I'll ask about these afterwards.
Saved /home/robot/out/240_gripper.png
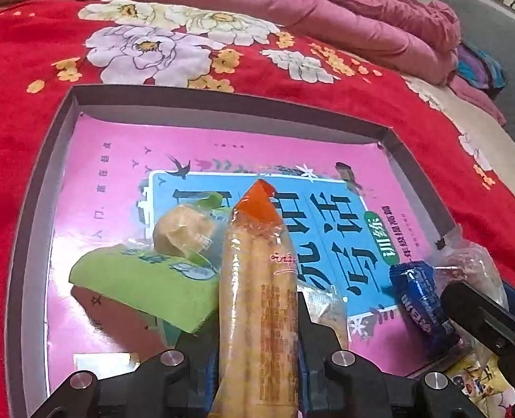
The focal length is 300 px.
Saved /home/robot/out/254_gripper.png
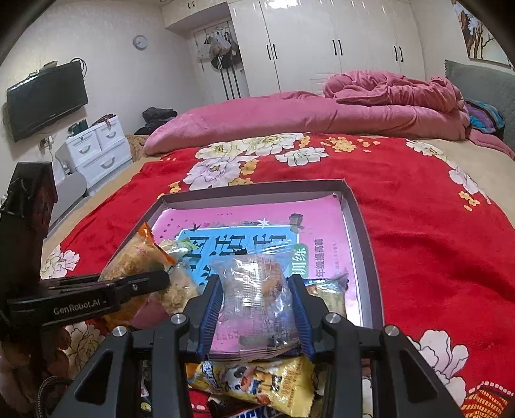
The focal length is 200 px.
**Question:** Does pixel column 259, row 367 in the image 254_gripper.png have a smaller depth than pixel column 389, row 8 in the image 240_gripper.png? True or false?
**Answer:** true

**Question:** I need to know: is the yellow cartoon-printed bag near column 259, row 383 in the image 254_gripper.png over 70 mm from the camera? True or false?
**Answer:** true

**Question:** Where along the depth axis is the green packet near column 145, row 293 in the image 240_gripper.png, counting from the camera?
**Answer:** roughly 104 mm

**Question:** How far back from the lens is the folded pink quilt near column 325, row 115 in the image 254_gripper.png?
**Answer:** roughly 557 mm

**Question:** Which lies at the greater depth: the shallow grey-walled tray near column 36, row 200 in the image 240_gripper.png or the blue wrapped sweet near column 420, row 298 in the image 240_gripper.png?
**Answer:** the blue wrapped sweet

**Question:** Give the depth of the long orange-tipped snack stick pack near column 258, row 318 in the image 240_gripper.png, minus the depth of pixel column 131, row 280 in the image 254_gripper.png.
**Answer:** -46 mm

